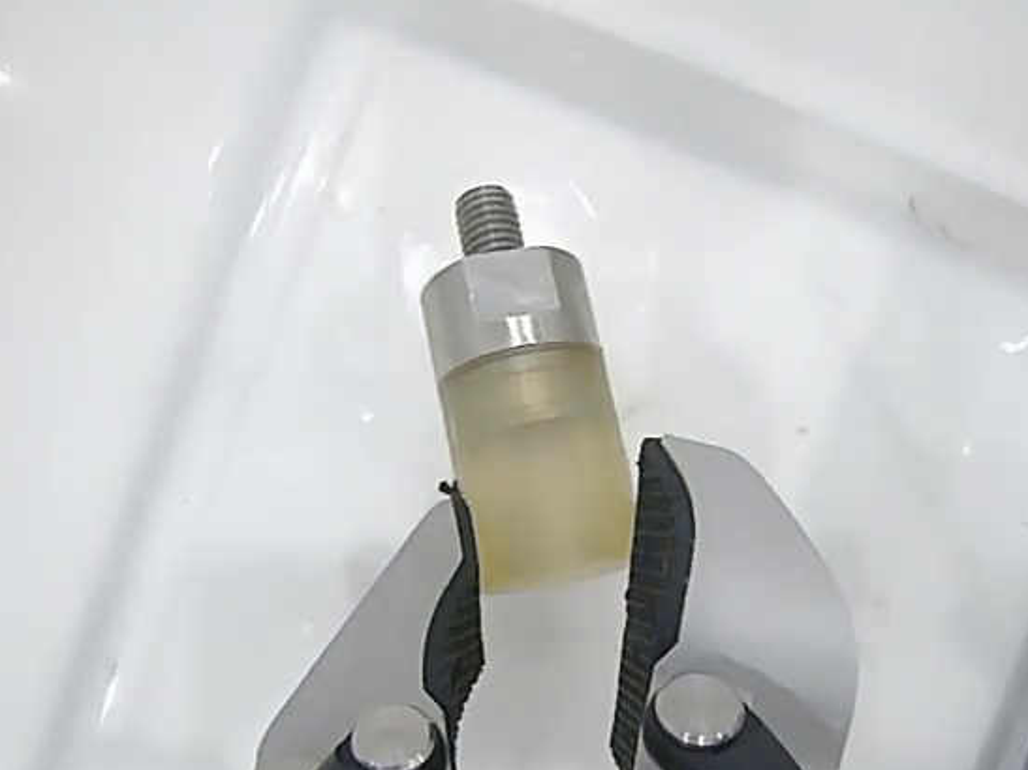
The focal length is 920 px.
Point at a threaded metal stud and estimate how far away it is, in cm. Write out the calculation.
Location: (527, 412)
Opposite edges: (471, 189), (569, 581)
Size in the image = √((569 − 471)² + (581 − 189)²) = 404 px
True size ≈ 5.7 cm
Distance from the camera = focal length × true size ÷ size in the image = 920 × 5.7 ÷ 404 = 13.0 cm
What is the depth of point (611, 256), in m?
0.16
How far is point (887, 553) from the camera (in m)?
0.16
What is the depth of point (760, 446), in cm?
16.1
